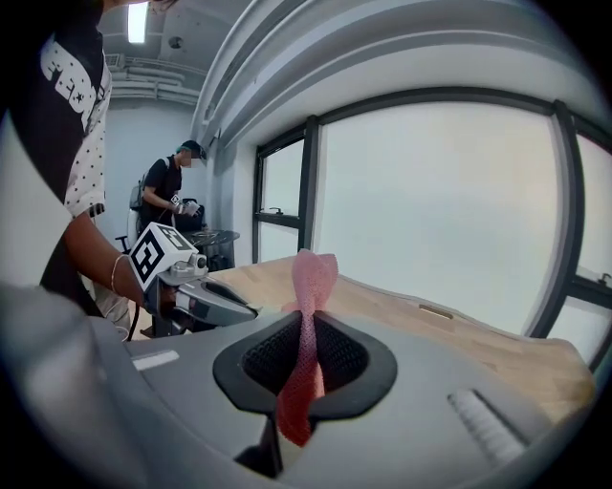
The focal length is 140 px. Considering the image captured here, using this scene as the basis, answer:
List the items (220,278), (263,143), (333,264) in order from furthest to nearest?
(263,143) > (220,278) > (333,264)

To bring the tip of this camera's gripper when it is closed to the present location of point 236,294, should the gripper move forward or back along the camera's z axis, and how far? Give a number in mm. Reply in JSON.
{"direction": "forward", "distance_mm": 96}

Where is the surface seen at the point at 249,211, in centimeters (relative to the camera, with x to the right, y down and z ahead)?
(-72.2, -35.7, 171.1)

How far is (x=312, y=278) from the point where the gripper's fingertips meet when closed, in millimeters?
26

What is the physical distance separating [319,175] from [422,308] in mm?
1074

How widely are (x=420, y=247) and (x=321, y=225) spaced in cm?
72.0

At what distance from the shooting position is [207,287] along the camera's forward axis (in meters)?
0.19

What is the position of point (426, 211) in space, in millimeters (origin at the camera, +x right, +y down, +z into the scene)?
(639, -152, 632)

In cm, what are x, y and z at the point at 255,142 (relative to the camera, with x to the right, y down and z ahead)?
(-61.1, -116.5, 148.1)

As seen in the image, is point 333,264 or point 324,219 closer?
point 333,264

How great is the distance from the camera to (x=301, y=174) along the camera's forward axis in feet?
3.66

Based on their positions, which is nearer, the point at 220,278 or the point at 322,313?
the point at 322,313

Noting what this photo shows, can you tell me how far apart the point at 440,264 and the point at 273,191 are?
1.59m

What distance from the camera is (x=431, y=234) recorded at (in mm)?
626

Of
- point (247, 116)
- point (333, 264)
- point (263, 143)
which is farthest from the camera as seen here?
point (263, 143)

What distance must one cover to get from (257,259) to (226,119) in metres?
1.80

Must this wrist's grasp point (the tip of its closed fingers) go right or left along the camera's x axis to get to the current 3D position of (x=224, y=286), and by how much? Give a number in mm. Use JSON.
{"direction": "left", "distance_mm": 128}

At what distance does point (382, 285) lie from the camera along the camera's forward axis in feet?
2.80

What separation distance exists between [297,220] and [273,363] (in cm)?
118.4

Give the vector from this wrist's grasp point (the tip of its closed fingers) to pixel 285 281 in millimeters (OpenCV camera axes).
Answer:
(-73, 101, 416)

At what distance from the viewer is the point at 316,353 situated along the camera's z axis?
9.2cm

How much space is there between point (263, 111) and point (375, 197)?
1.21 meters

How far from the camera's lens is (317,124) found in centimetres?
99.5

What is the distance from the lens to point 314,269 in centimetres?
12.1

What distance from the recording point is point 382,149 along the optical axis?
0.75 meters

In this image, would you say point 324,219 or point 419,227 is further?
point 324,219

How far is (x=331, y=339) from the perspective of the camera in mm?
80
